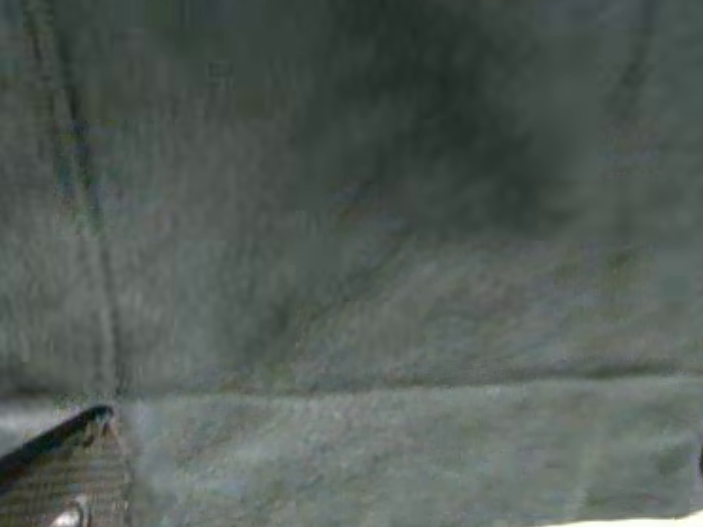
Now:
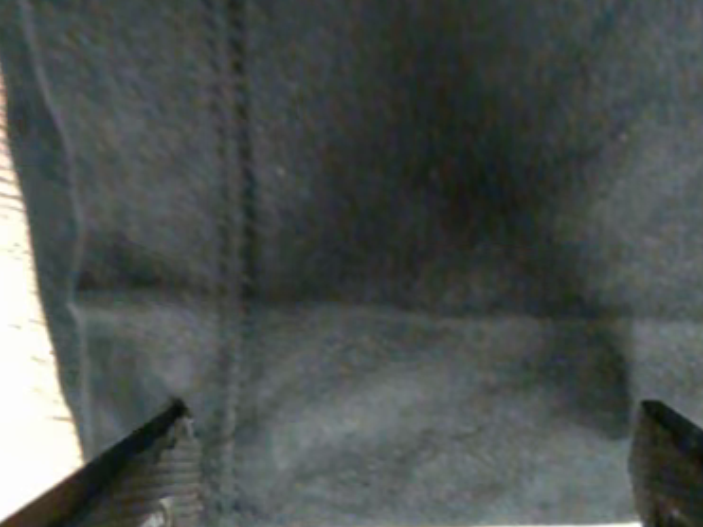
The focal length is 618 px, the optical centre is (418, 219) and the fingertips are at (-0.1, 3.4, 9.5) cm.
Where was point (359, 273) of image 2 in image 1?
[206, 370]
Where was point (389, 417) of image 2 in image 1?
[245, 475]
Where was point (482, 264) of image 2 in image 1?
[301, 356]
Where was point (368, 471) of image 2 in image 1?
[234, 519]
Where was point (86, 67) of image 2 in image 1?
out of view
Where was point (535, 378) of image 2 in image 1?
[358, 435]
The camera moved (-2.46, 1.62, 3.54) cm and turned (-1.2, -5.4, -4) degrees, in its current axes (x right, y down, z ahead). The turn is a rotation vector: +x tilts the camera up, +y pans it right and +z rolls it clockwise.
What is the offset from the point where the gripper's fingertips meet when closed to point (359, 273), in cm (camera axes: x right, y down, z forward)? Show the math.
Match in image 1: (206, 370)
Lens distortion: small
With the camera's turn undone = (206, 370) rotated by (1.2, 5.4, 4) degrees = (261, 340)
Parallax in x = 261 - 359 = -98 px
Pixels from centre = 261 - 418 = -157 px
Depth = (focal length · move right - pixels from centre · move ahead) / parallax = (618 · (-2.46) - (-157) · 3.54) / (-98) = (-1520.28 - (-555.78)) / (-98) = -964.5 / (-98) = 9.8 cm
Right of the camera = (x - centre x) · depth / focal length = (359 - 418) · 9.8 / 618 = -0.9 cm
Down from the camera = (y - centre y) · depth / focal length = (273 - 219) · 9.8 / 618 = 0.9 cm
Offset = (right, down, depth) - fingertips = (-0.9, 0.9, 9.8) - (-0.1, 3.4, 9.5) = (-0.8, -2.5, 0.3) cm
Is that point where the fingertips would close? no
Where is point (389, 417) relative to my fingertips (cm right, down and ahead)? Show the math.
Match in image 1: (245, 475)
Lens distortion: small
With the camera's turn undone = (245, 475) rotated by (1.2, 5.4, 4) degrees = (291, 444)
Parallax in x = 291 - 389 = -98 px
Pixels from centre = 291 - 418 = -127 px
Depth = (focal length · move right - pixels from centre · move ahead) / parallax = (618 · (-2.46) - (-127) · 3.54) / (-98) = (-1520.28 - (-449.58)) / (-98) = -1070.7 / (-98) = 10.9 cm
Right of the camera = (x - centre x) · depth / focal length = (389 - 418) · 10.9 / 618 = -0.5 cm
Down from the camera = (y - centre y) · depth / focal length = (417 - 219) · 10.9 / 618 = 3.5 cm
Offset = (right, down, depth) - fingertips = (-0.5, 3.5, 10.9) - (-0.1, 3.4, 9.5) = (-0.4, 0.1, 1.4) cm
Is that point where the fingertips would close? maybe
